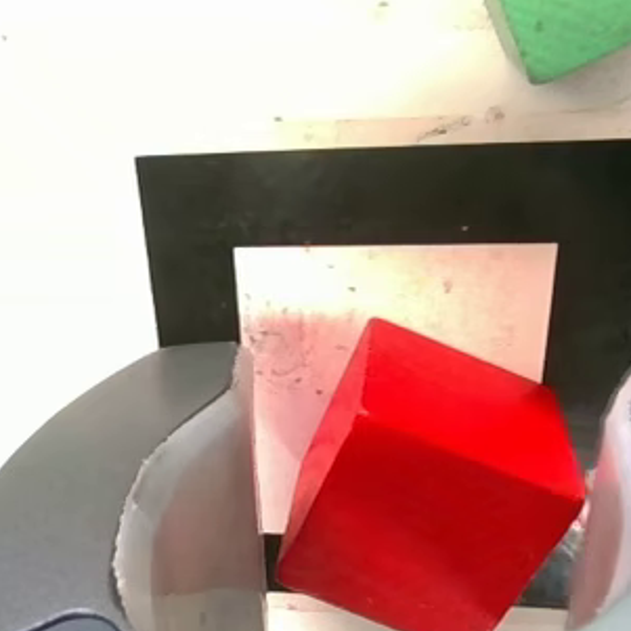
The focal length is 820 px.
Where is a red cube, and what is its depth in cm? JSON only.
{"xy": [439, 485], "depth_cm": 13.6}
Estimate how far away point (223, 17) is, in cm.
14.3
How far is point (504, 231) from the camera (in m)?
0.15
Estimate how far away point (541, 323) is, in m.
0.16
